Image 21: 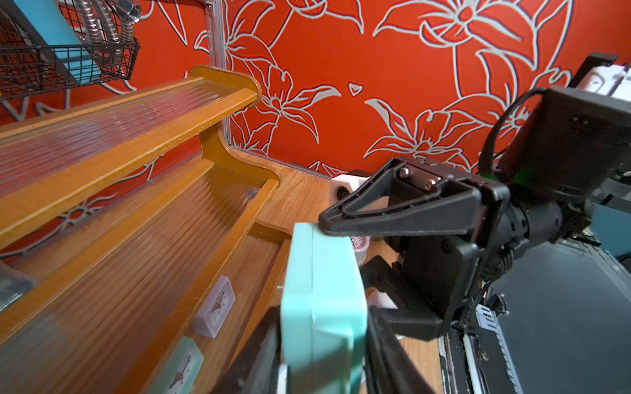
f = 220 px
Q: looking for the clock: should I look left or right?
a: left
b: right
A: a
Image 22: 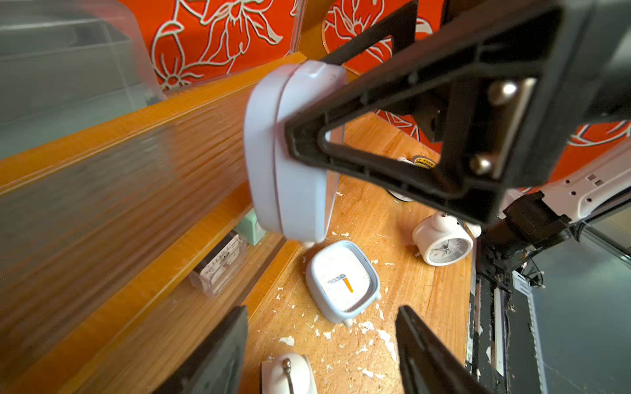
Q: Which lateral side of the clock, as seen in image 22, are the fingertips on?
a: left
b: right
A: a
